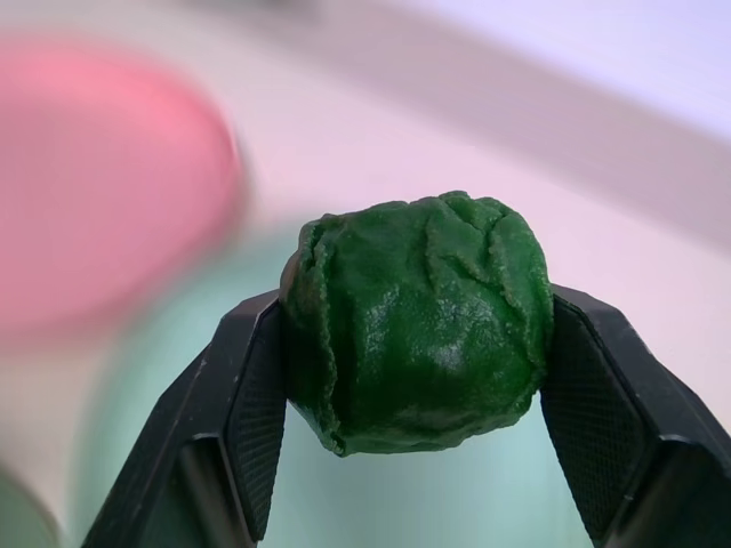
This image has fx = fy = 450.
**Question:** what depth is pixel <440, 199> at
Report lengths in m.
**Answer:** Roughly 0.09 m.

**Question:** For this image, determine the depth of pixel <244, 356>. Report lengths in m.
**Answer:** Roughly 0.07 m.

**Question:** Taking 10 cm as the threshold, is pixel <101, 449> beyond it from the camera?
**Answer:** Yes.

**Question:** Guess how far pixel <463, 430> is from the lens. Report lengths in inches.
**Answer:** Roughly 3 in.

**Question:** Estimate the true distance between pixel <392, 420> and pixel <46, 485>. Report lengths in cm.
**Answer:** Roughly 14 cm.

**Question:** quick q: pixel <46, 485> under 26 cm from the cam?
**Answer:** Yes.

